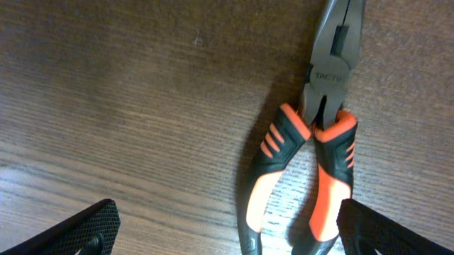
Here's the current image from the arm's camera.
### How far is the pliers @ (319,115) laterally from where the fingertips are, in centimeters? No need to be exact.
right: 4

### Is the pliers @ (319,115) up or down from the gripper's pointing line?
up

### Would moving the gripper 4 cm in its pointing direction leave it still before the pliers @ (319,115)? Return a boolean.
False

